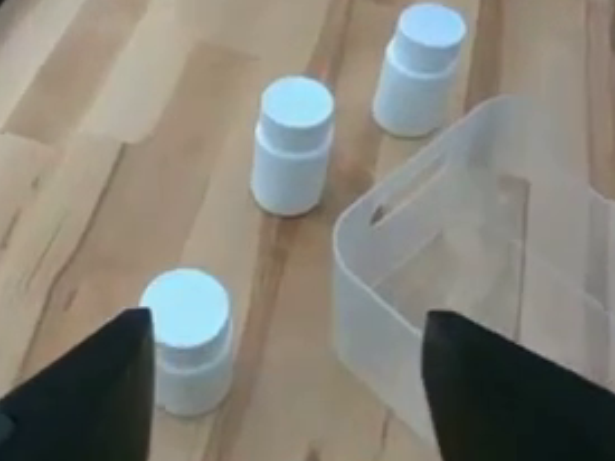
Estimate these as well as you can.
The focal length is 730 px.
Question: Let's figure out how wide the bottle at [296, 104] is. [mm] Format: JSON
Answer: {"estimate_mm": 38}

